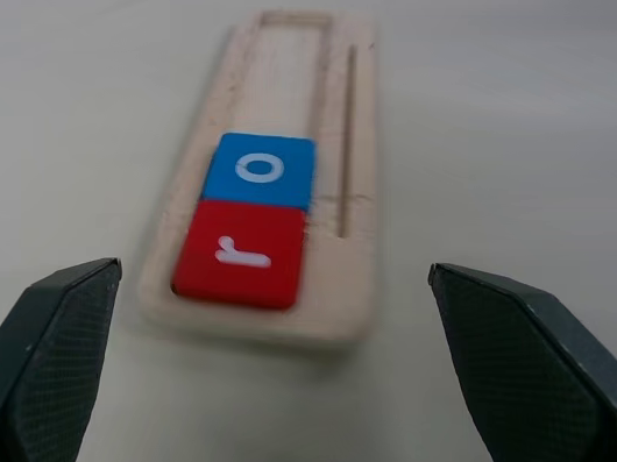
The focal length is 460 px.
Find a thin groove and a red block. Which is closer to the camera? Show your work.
Thin groove: pixel (346, 148), depth ≈ 15.8 cm
Red block: pixel (240, 257), depth ≈ 12.1 cm
Compare the depths: 12.1 < 15.8
Closer to the camera: red block
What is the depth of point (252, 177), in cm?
14.1
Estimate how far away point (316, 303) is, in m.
0.12
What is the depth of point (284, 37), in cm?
21.0
